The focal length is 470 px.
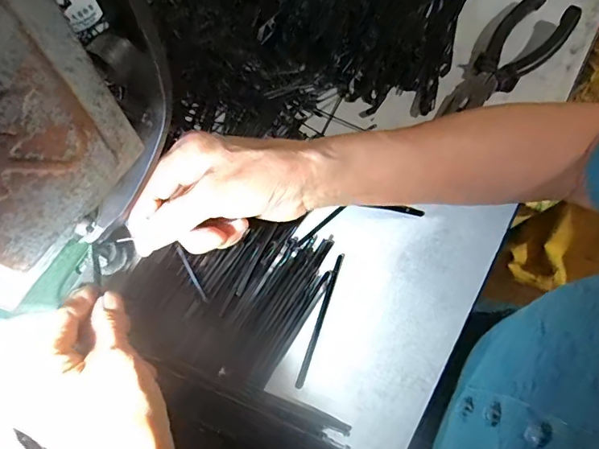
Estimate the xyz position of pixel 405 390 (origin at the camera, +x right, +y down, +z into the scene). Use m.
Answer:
(0.073, 0.114, 0.320)

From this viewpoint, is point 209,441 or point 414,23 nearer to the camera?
point 209,441

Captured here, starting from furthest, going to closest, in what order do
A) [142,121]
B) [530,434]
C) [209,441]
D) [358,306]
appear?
[358,306] → [209,441] → [142,121] → [530,434]

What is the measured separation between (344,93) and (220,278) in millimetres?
190

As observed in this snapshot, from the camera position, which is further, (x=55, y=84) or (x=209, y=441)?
(x=209, y=441)

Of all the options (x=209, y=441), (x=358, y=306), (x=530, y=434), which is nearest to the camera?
(x=530, y=434)

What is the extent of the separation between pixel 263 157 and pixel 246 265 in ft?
0.353

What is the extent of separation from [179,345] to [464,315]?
0.201m

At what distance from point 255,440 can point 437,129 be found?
234 mm

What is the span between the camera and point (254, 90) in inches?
15.63

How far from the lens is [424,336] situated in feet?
1.085

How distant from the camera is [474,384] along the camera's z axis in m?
0.289

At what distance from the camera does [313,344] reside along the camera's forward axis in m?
0.331

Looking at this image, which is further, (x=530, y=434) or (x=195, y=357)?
(x=195, y=357)

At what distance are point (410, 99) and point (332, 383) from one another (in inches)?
9.59

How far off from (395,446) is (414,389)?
0.039m

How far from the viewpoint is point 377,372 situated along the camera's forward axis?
32.5 cm

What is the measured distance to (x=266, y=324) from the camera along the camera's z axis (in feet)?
1.094

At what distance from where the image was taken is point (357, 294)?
34.3 centimetres

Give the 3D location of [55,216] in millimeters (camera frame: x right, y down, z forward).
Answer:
(-94, -3, 179)

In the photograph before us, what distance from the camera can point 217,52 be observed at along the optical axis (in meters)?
0.397

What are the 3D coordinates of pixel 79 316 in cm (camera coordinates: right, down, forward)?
(-11.9, 5.0, 25.1)

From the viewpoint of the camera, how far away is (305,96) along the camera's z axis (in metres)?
0.398
